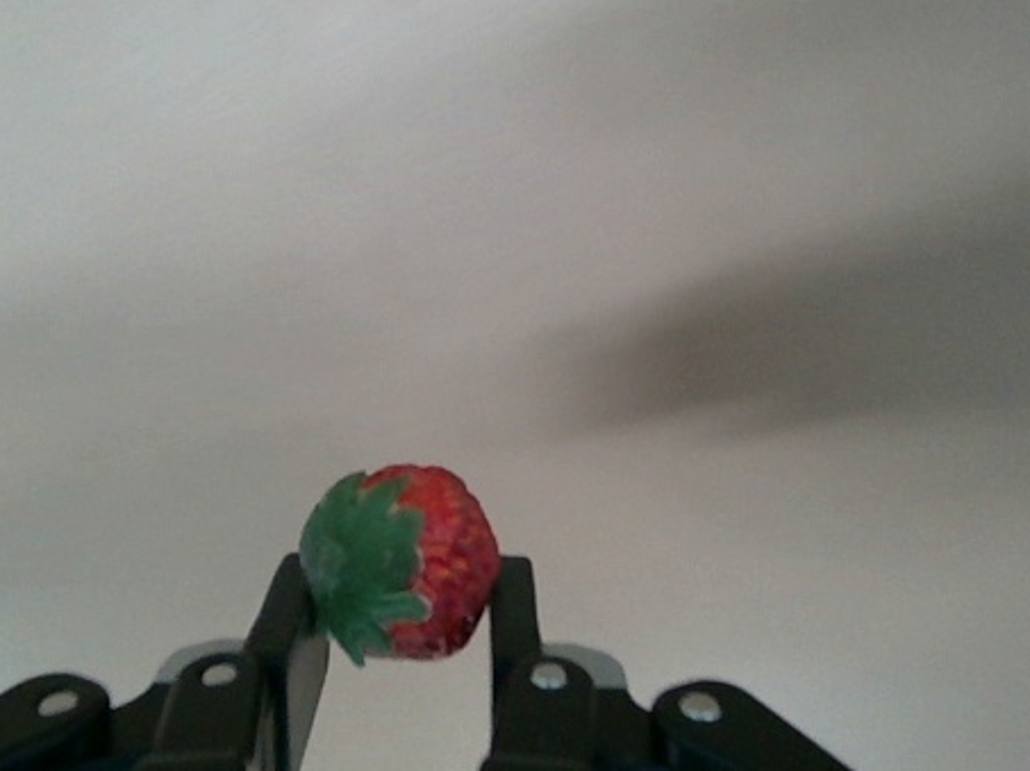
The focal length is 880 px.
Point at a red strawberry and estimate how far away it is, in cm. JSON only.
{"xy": [401, 551], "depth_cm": 13.8}
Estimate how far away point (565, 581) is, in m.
0.266
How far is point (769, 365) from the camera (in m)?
0.229
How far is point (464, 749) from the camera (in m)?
0.299
